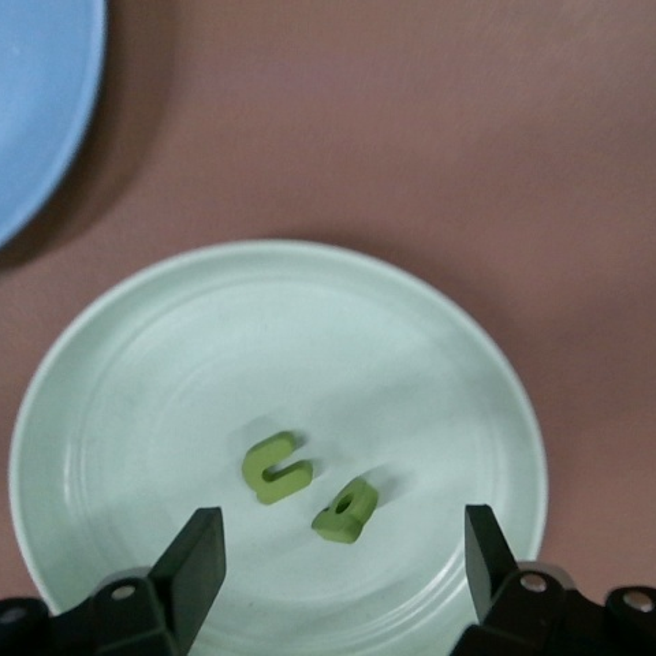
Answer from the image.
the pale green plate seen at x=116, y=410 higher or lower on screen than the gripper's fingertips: higher
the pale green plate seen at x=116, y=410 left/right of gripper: left
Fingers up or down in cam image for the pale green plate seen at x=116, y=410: up
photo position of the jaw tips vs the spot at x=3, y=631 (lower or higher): higher
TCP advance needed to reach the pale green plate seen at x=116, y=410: 5 cm
